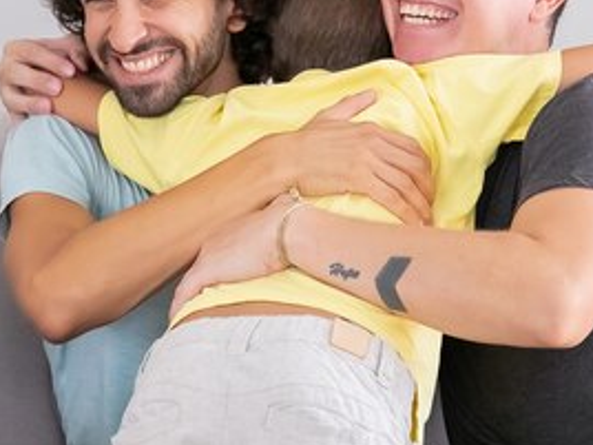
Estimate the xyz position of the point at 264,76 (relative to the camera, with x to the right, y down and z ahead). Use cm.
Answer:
(-4, -18, 229)

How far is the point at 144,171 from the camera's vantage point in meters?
2.13

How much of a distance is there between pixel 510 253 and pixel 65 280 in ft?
1.70

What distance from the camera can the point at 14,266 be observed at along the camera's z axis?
2.01 meters

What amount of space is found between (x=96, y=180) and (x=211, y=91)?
0.60 feet

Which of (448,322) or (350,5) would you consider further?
(350,5)

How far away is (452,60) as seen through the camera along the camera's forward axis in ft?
6.44

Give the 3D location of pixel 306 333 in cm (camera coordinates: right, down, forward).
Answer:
(1, 10, 167)

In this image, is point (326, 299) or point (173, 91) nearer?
point (326, 299)

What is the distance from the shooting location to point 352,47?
85.6 inches

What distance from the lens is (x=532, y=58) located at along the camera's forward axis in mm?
1969

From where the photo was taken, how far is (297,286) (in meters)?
1.74

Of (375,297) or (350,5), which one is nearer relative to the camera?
(375,297)

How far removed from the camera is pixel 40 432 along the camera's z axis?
226cm

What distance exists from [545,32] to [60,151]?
61 centimetres

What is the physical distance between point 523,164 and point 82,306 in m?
0.48

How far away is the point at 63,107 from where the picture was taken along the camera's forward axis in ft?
7.20

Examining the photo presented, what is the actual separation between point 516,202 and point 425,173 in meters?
0.12

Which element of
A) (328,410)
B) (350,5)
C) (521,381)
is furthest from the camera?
(350,5)

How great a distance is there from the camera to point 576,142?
1736mm

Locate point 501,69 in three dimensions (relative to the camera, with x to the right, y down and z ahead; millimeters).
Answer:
(218, -162, 1951)

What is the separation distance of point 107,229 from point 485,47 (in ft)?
1.68

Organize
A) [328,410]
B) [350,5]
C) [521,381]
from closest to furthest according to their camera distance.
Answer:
1. [328,410]
2. [521,381]
3. [350,5]
